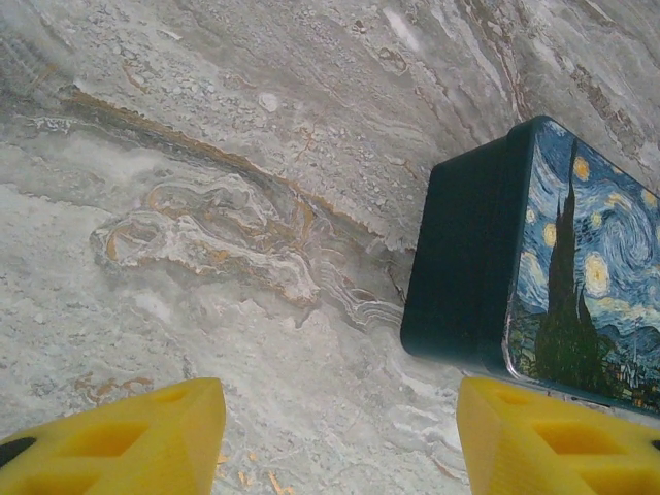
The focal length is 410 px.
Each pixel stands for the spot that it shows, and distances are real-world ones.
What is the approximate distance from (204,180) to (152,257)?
4.3 cm

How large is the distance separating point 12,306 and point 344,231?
149mm

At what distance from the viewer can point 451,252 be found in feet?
0.707

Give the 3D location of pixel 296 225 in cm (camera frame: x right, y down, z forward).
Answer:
(-2.0, -1.2, 21.0)

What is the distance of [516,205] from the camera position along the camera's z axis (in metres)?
0.186

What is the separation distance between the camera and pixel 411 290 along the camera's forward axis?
0.235m

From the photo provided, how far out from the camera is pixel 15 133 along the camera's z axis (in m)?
0.157

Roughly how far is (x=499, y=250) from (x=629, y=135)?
1.039 feet

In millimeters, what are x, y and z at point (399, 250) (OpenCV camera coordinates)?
(38, 1, 240)

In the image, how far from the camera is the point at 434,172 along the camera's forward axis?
0.835 feet

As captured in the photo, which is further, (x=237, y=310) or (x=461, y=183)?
(x=461, y=183)

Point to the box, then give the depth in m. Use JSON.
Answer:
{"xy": [485, 258], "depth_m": 0.192}

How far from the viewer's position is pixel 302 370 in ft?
0.662

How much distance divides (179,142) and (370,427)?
0.569 feet

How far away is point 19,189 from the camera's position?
0.155 meters

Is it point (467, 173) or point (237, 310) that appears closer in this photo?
point (237, 310)

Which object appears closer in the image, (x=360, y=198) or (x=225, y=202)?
(x=225, y=202)

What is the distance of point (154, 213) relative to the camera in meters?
0.177
